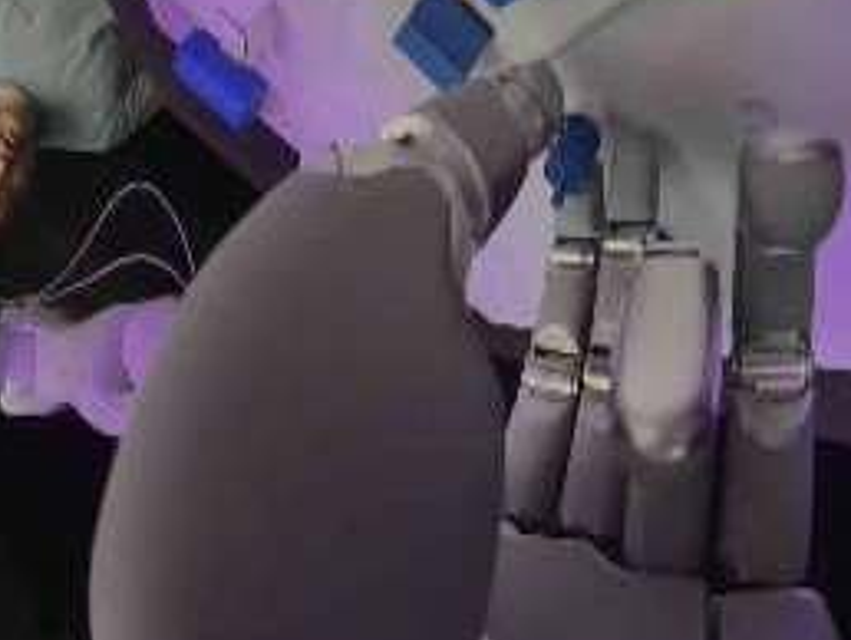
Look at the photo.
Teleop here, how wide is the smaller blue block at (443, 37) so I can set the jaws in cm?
1.9cm
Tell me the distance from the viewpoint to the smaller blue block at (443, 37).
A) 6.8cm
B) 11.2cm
B
